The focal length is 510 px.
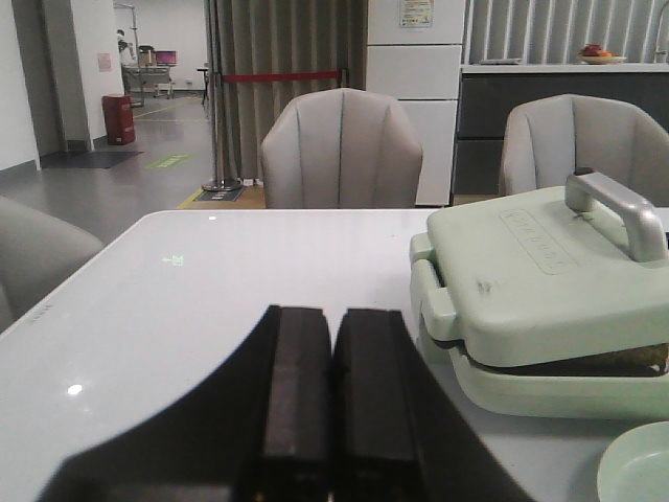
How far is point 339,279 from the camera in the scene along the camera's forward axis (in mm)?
661

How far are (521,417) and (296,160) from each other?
1.305 metres

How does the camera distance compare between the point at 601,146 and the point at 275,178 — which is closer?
the point at 601,146

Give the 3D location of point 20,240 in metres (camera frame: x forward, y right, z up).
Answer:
(0.702, -0.427, -0.017)

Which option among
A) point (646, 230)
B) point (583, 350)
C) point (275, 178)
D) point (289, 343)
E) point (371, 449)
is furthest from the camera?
point (275, 178)

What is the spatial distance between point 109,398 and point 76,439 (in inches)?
1.89

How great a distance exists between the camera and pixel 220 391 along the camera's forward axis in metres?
0.080

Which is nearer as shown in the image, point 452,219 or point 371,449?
point 371,449

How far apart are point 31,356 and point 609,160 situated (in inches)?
54.01

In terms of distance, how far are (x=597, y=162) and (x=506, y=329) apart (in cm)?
121.0

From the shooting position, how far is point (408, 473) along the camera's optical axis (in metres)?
0.070

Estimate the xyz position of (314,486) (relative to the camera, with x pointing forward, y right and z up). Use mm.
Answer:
(70, -3, -35)

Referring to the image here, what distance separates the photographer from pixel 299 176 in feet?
5.406

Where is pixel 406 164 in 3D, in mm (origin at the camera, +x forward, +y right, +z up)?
(1538, 212, 189)

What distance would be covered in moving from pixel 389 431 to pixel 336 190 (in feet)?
5.341

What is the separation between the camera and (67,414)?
41.4cm

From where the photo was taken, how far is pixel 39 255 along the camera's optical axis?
2.344ft

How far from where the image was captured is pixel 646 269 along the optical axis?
0.366m

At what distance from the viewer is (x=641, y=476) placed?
33.7 cm

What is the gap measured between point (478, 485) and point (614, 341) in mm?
324

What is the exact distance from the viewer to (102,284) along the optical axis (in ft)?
2.135

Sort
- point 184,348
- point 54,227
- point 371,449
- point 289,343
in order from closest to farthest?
1. point 371,449
2. point 289,343
3. point 184,348
4. point 54,227

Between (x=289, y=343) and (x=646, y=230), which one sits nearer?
(x=289, y=343)
